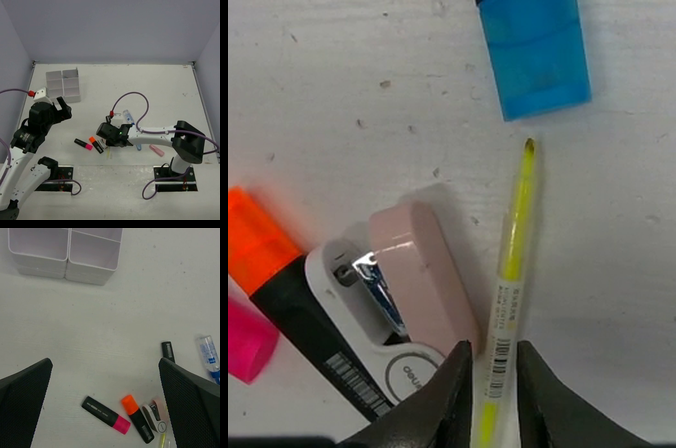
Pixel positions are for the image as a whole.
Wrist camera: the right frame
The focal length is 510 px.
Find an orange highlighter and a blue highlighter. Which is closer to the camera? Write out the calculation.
Orange highlighter: pixel (245, 238), depth: about 17.3 cm
Blue highlighter: pixel (532, 38), depth: about 13.5 cm
Depths: 13.5 < 17.3
Answer: blue highlighter
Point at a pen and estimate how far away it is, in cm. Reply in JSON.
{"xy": [513, 244], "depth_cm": 16.7}
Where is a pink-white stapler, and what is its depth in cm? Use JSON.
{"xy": [425, 276], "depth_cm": 15.7}
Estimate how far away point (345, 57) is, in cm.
16.1
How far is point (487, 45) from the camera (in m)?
0.144
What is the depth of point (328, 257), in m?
0.164
